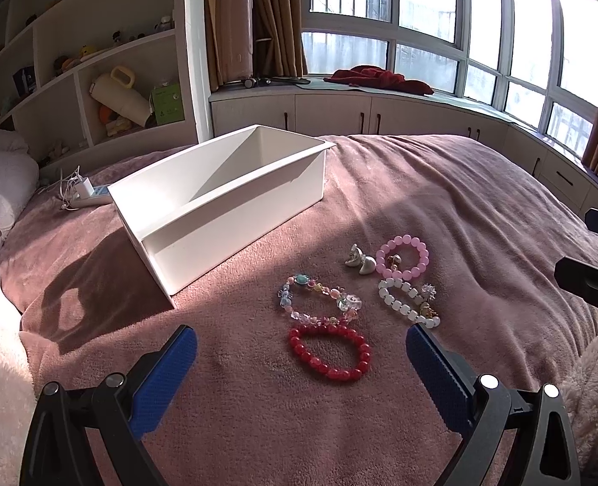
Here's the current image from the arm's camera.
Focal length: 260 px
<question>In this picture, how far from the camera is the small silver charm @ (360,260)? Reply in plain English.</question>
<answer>I'd estimate 31.1 centimeters.</answer>
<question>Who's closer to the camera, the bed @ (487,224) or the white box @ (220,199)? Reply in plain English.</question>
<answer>Pretty sure it's the white box.</answer>
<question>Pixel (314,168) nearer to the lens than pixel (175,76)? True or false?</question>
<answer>true</answer>
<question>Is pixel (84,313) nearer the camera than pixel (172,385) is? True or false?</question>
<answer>false</answer>
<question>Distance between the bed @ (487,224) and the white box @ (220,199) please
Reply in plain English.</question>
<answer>approx 39.7 centimeters</answer>
